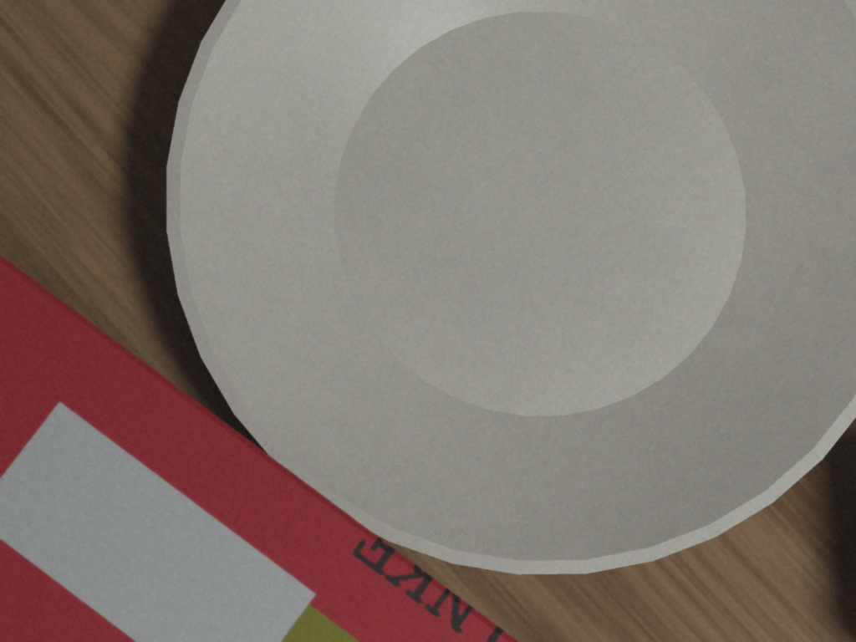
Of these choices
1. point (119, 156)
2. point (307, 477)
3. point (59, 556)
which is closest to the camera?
point (59, 556)

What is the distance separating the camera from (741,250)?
1.773 ft

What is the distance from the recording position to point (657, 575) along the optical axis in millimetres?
534

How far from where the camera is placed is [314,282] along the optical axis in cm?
53.5

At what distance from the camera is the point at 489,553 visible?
1.675 ft

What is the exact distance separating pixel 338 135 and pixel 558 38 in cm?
5.6

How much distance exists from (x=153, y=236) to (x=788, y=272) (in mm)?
146

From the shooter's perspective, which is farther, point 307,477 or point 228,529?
point 307,477

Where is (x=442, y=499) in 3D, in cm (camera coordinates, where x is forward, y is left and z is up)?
(51.8, -0.3, -3.9)

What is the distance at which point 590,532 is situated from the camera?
51.5cm

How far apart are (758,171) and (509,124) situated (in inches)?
2.30

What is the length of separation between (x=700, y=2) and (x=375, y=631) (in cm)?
26.6

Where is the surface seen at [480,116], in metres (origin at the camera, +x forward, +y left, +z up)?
(0.545, -0.012, 0.047)

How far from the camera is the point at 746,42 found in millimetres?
541

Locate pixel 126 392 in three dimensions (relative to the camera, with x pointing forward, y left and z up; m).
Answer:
(0.317, 0.041, -0.010)

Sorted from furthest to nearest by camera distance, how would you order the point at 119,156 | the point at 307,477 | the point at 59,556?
the point at 119,156
the point at 307,477
the point at 59,556

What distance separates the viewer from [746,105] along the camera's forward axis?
0.543 m

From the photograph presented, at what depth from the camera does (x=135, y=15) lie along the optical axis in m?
0.552

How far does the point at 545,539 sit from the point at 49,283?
129mm

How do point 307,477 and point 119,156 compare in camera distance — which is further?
point 119,156

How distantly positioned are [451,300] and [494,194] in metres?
0.027

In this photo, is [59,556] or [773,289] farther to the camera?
[773,289]

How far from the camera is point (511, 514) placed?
518 millimetres
